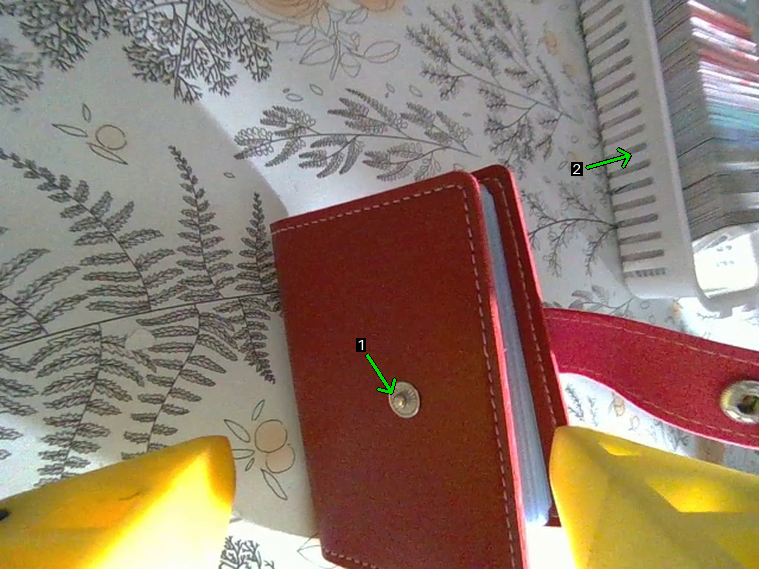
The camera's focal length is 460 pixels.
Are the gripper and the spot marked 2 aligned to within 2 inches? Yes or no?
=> No
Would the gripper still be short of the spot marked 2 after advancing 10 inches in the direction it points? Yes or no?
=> No
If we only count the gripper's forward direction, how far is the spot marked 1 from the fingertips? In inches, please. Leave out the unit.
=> 1.0
